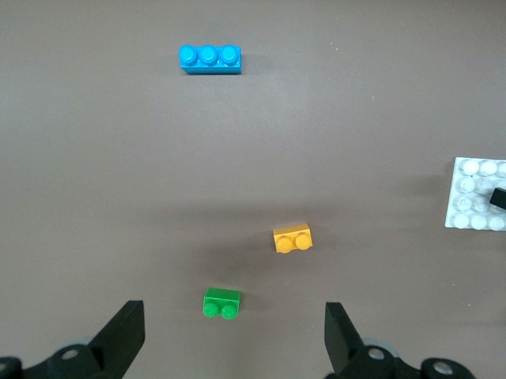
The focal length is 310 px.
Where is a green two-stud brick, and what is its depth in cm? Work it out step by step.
Position in the image: (222, 302)
Opposite edges: (203, 301), (240, 305)
Size in the image = √((240 - 203)² + (305 - 301)²) = 37 px
Physical size ≈ 6.4 cm
Distance from the camera = focal length · physical size / size in the image = 310 · 6.4 / 37 = 53.6 cm
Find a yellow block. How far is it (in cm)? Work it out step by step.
Position in the image: (292, 238)
Opposite edges: (274, 242), (310, 235)
Size in the image = √((310 - 274)² + (242 - 235)²) = 37 px
Physical size ≈ 6.0 cm
Distance from the camera = focal length · physical size / size in the image = 310 · 6.0 / 37 = 50.3 cm
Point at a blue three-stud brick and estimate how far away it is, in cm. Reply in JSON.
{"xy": [211, 59], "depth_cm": 46.5}
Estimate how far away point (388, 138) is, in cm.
53.0
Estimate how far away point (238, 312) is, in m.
0.580
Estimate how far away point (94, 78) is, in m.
0.515
